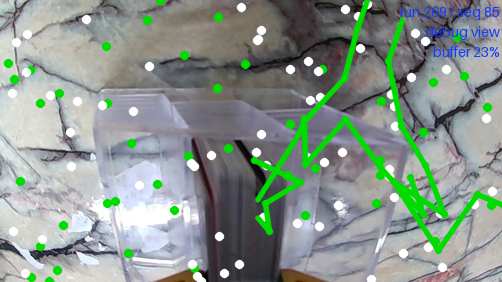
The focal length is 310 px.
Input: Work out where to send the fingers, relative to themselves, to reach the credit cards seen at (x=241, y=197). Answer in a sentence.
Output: Move the gripper 0.3 centimeters left, 3.1 centimeters up and 0.3 centimeters back.
